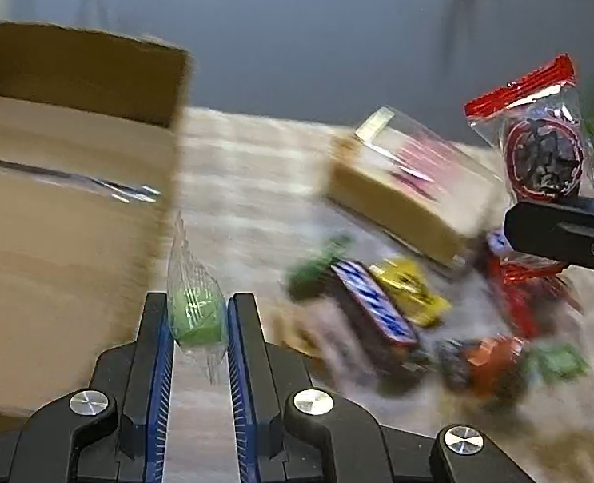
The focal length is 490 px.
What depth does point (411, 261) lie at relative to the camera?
0.309m

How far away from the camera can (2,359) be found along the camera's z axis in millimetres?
179

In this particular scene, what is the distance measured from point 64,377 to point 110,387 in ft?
0.397

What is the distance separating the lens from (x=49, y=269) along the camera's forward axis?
0.726 ft

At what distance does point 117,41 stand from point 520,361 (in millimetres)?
313

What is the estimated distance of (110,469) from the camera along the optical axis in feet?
0.221

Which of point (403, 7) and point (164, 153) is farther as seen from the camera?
point (403, 7)

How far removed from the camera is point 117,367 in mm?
90

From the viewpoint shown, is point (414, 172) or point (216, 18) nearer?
point (414, 172)

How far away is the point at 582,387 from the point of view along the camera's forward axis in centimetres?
26.8

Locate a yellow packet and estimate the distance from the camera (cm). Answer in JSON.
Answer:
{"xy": [408, 289], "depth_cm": 27.8}

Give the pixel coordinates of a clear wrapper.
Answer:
[194,311]

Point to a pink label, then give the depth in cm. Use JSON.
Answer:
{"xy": [408, 177], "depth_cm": 30.9}

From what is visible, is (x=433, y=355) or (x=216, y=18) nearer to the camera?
(x=433, y=355)

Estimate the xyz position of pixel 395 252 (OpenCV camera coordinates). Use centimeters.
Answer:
(6.3, 0.8, 31.2)

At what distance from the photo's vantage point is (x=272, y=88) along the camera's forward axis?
31.45 inches

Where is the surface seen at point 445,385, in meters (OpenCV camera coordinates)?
(0.081, 0.076, 0.247)

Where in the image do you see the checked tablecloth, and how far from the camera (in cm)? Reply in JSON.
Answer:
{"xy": [201, 477], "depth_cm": 17.9}

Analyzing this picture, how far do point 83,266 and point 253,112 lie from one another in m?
0.640

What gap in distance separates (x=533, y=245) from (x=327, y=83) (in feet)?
2.300

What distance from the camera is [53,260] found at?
0.742 ft
